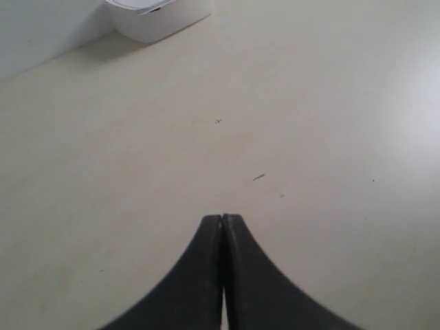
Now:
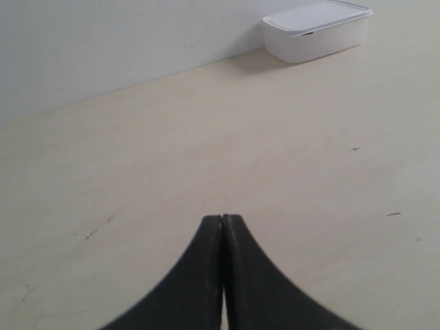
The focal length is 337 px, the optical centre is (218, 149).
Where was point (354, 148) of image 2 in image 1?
[217, 121]
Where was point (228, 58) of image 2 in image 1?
[79, 47]
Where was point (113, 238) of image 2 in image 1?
out of view
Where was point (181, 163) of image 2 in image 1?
[38, 179]
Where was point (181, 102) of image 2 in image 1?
[30, 108]
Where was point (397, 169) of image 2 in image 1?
[257, 133]
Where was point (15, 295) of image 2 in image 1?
out of view
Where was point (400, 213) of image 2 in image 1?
[264, 175]
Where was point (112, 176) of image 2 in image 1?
out of view
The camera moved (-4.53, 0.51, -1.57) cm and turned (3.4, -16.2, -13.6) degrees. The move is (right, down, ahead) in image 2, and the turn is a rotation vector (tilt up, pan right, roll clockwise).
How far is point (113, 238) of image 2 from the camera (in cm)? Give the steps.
Same point in image 1: out of view, so can't triangulate
Estimated depth ≈ 35.3 cm
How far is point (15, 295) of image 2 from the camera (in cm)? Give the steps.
Same point in image 1: out of view, so can't triangulate
Estimated depth ≈ 31.6 cm
